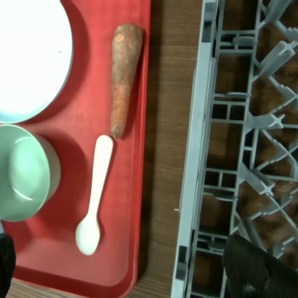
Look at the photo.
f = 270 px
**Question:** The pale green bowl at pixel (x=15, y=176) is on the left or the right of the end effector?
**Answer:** Left

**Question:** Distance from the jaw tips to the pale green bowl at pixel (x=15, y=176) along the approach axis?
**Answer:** About 0.257 m

